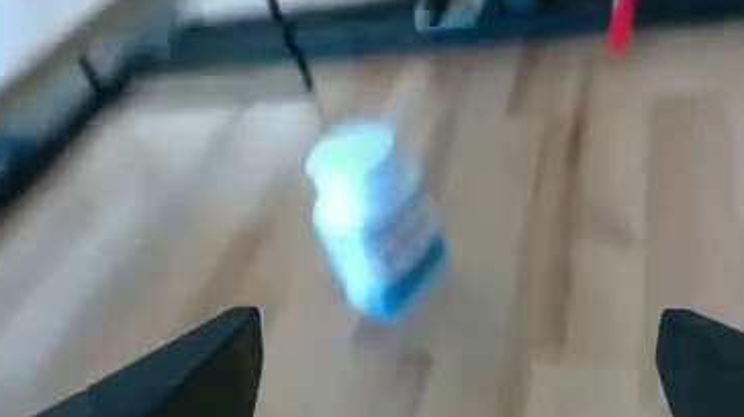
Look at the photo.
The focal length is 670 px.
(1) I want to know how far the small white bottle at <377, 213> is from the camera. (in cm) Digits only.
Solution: 28.3
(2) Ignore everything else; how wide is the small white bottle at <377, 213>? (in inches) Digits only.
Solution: 2.1
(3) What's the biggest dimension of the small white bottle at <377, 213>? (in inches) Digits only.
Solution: 3.6
